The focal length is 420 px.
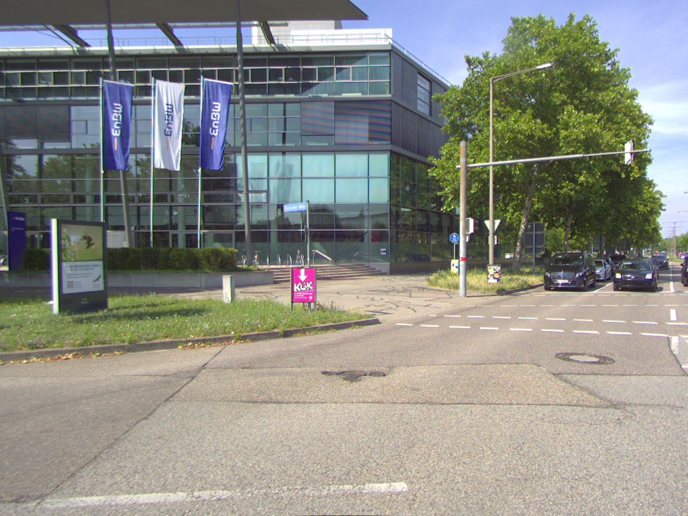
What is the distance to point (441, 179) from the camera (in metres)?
25.4

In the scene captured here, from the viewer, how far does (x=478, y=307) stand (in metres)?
13.4

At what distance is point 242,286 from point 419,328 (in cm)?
1085

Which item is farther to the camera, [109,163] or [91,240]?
[109,163]

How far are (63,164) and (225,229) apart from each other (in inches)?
628

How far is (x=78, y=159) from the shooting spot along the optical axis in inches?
1352

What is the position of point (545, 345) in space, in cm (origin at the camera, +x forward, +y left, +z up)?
(766, -366, -153)

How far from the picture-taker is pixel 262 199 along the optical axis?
108ft

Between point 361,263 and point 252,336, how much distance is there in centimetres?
2334

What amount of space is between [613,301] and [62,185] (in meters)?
43.8

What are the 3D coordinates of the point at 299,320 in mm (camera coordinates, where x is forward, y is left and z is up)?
(9907, 1052, -1410)

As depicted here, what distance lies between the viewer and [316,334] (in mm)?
9283

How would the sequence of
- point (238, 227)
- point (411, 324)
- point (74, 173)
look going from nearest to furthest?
point (411, 324)
point (238, 227)
point (74, 173)

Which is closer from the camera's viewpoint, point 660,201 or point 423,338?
point 423,338

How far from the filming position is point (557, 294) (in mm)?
17144

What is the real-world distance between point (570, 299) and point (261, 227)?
23.1 meters

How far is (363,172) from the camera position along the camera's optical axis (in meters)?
32.7

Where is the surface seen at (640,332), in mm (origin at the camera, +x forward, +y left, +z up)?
(8760, -6170, -1483)

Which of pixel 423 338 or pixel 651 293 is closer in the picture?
pixel 423 338

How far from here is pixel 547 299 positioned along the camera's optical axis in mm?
15536

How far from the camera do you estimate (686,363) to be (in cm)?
628

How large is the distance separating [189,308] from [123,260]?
1207 cm

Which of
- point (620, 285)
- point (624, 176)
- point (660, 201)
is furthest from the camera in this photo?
point (660, 201)
